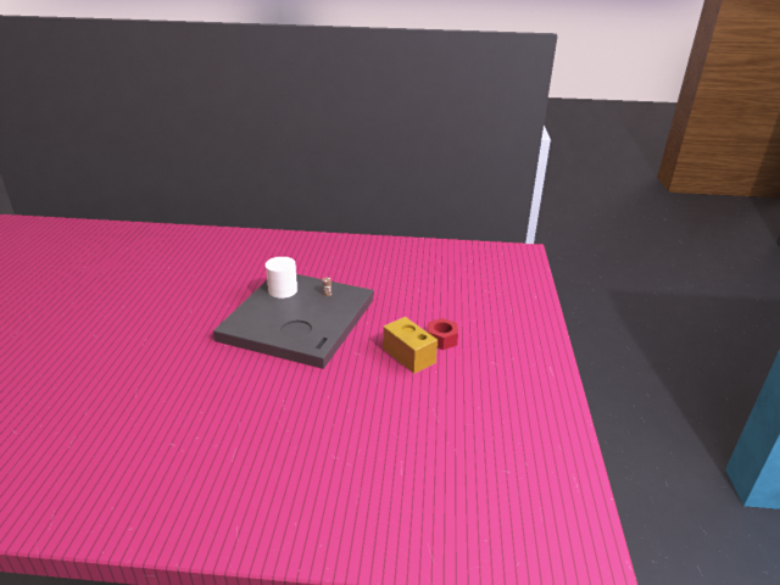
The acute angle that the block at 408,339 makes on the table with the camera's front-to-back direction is 39°.
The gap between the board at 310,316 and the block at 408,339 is 5 centimetres.
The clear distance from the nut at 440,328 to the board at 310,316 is 10 centimetres.
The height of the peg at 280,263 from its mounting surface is 4 centimetres.
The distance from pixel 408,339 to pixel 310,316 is 15 centimetres.
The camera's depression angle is 32°.
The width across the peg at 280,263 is 4 centimetres.
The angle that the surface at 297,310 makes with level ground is 0°.
